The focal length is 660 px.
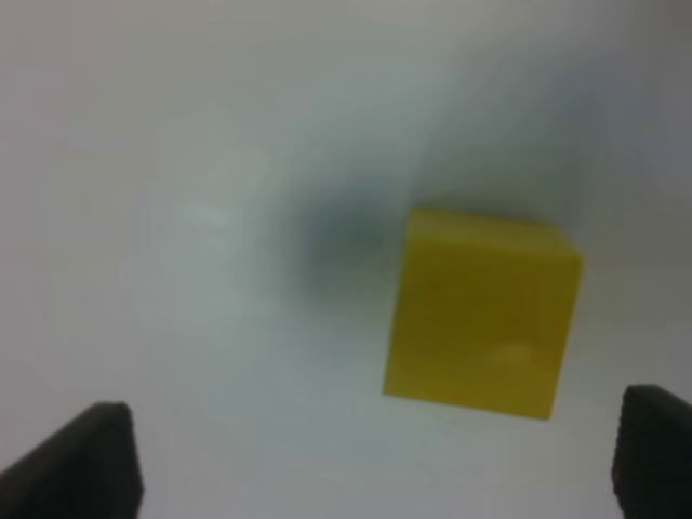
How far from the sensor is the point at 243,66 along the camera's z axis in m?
0.17

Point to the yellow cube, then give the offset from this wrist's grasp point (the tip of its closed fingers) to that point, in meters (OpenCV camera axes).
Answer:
(480, 315), offset (0.026, -0.018, 0.022)

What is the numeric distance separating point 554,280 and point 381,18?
0.08 meters

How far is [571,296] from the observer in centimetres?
14.1

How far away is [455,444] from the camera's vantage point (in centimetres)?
18.4

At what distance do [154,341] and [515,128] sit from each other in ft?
0.37

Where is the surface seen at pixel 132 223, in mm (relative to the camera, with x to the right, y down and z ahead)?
(-59, -10, 180)

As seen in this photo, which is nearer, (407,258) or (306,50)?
(407,258)

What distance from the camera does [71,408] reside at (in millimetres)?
192

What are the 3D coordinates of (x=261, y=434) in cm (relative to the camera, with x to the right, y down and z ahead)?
(-2.5, 4.9, 18.8)

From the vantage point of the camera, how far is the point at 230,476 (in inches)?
7.51

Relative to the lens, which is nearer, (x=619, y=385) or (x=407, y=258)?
(x=407, y=258)

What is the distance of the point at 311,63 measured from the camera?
170 mm

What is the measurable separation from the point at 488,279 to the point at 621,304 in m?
0.05

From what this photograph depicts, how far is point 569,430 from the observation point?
180 mm

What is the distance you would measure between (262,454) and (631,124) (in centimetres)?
13.3

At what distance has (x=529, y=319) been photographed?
141mm

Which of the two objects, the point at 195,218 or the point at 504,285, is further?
the point at 195,218
